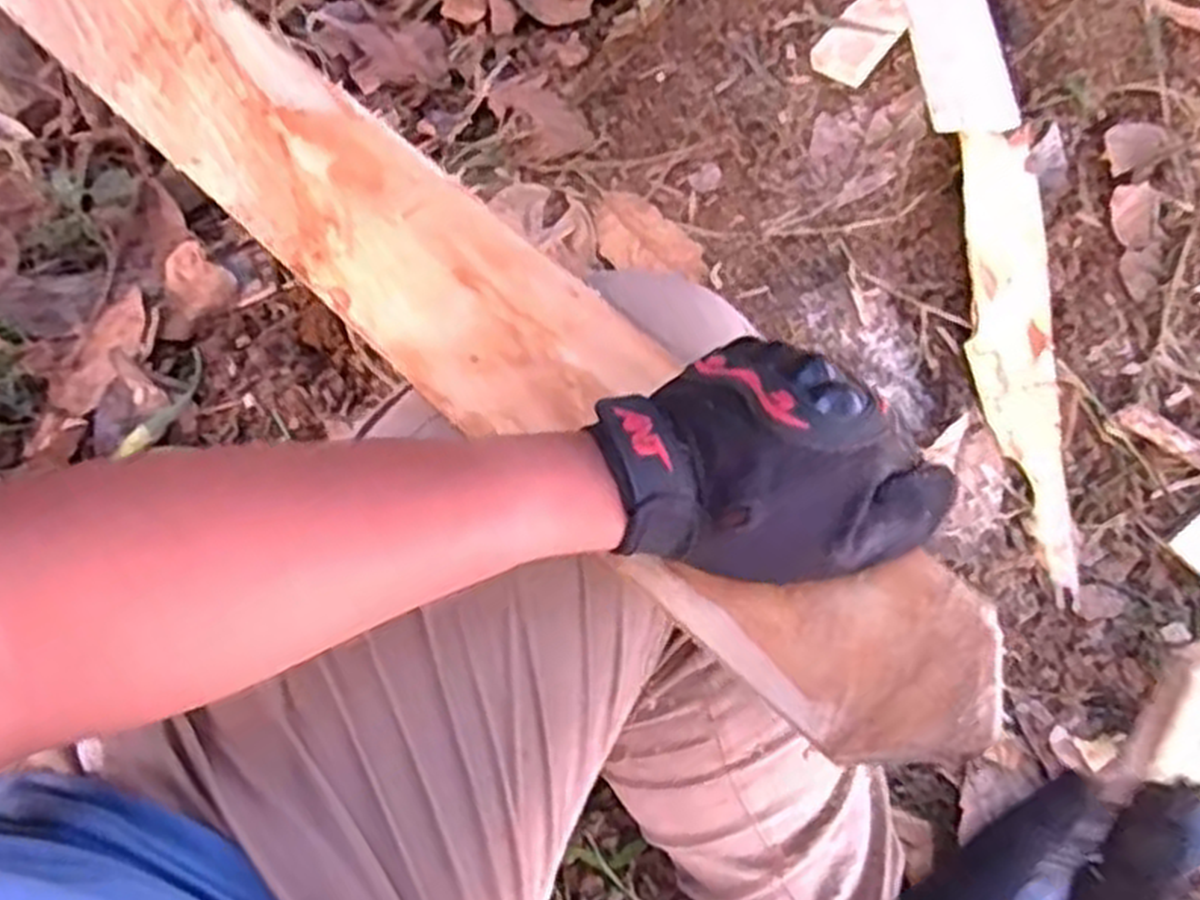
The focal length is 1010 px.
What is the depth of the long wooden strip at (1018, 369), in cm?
69.9
